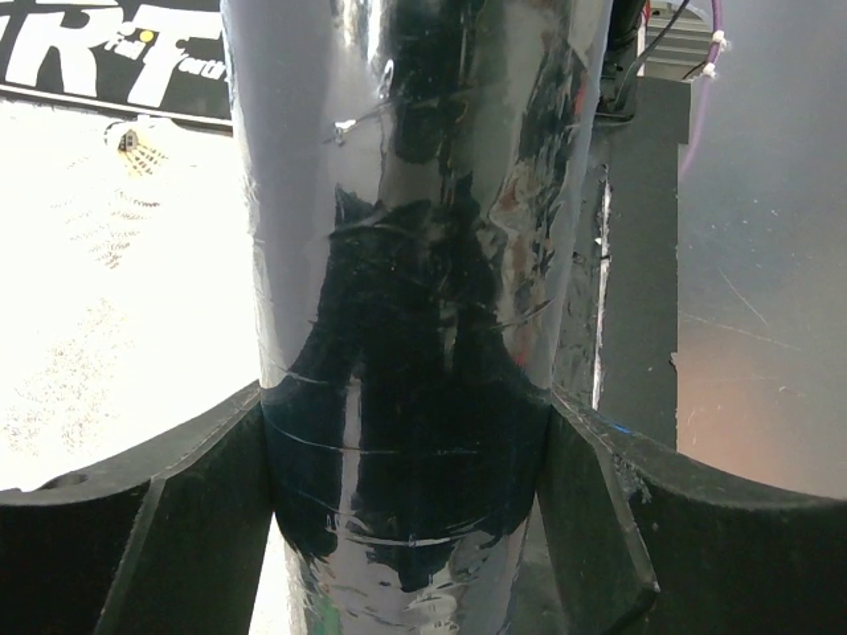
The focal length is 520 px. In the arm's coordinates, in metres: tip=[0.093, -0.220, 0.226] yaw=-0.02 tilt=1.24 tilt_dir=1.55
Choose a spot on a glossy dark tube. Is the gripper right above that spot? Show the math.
Glossy dark tube: pixel (413, 132)
Going straight down, the gripper lands at: (408, 385)
Gap right in the image ~ 0.003 m
Gap up in the image ~ 0.014 m
Image right, in the arm's axes = (cos(yaw), sin(yaw)) = (cos(-0.02), sin(-0.02)) = (1.000, -0.020)
Image up, in the arm's axes = (-sin(yaw), cos(yaw)) = (0.020, 1.000)
Move = gap right * image right + gap up * image up = 0.003 * (1.000, -0.020) + 0.014 * (0.020, 1.000) = (0.003, 0.014) m
New position = tip + move = (0.093, -0.220) + (0.003, 0.014) = (0.096, -0.206) m
Length of the move = sqrt(0.003**2 + 0.014**2) = 0.014 m
Lined up (within 0.02 m)? 0.014 < 0.02, so yes
